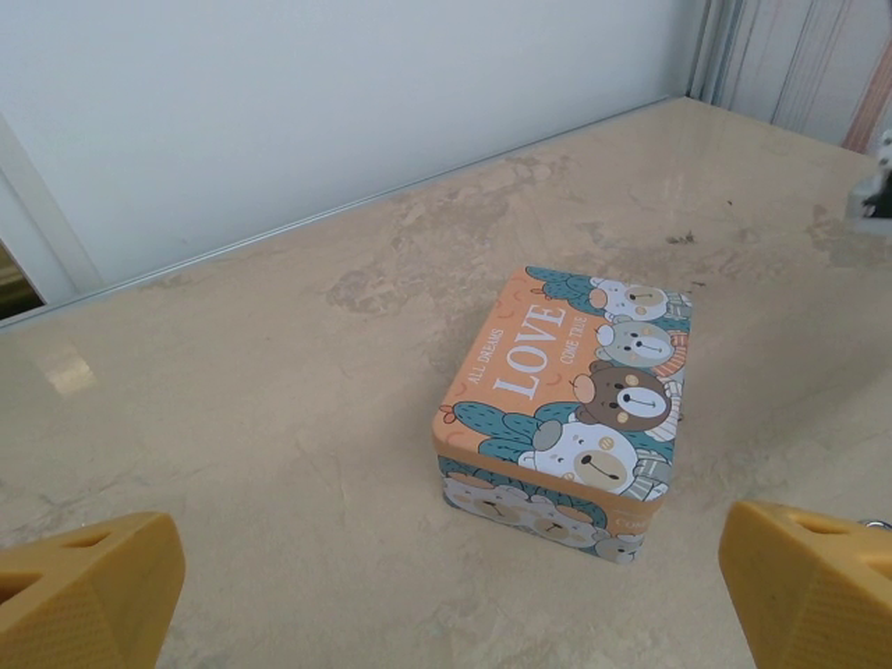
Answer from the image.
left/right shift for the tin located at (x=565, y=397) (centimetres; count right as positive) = +7
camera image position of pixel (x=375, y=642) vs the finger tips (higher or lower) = lower
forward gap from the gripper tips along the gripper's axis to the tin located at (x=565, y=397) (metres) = 0.20
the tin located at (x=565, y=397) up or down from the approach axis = down
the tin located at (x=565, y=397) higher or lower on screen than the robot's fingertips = higher
